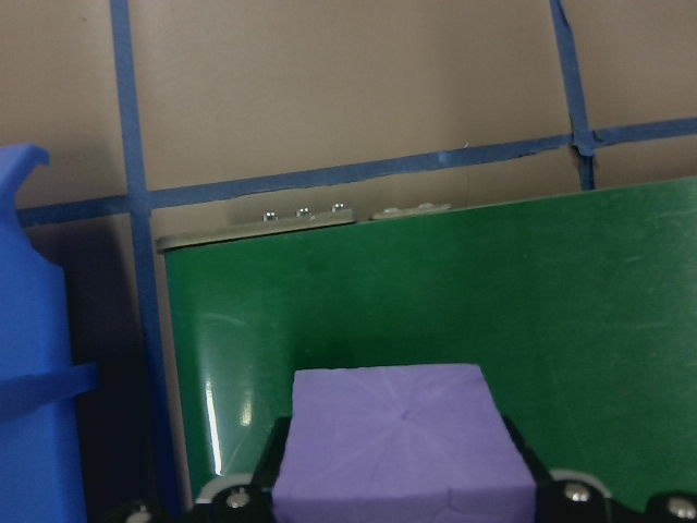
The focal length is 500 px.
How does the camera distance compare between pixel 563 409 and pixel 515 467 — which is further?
pixel 563 409

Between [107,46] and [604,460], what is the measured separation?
315 millimetres

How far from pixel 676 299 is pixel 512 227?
7.2cm

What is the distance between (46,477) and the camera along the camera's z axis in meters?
0.200

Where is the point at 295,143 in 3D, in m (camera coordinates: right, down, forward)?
(-0.031, -0.064, 0.273)

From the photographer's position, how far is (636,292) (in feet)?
0.658

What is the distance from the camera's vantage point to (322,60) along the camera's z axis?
277 mm

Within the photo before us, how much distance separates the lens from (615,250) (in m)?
0.201

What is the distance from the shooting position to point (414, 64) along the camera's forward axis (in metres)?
0.278

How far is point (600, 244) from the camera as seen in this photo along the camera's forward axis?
201 mm

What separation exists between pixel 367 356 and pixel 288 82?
163 mm

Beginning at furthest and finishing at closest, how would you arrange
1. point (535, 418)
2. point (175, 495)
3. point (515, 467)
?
point (175, 495), point (535, 418), point (515, 467)

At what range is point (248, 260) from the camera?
0.648 feet

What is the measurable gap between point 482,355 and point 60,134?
0.247m

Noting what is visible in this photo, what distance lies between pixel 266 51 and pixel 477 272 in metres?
0.173

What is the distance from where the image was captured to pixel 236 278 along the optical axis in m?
0.197

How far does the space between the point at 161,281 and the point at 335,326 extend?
119 mm

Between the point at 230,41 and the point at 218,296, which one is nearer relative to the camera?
the point at 218,296

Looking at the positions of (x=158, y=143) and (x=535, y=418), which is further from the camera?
(x=158, y=143)

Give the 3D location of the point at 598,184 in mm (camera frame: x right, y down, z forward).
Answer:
(133, -42, 273)

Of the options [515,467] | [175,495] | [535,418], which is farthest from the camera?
[175,495]

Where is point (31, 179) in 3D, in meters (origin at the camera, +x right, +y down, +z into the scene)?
(-0.173, -0.045, 0.271)

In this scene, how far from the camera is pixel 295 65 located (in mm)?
277
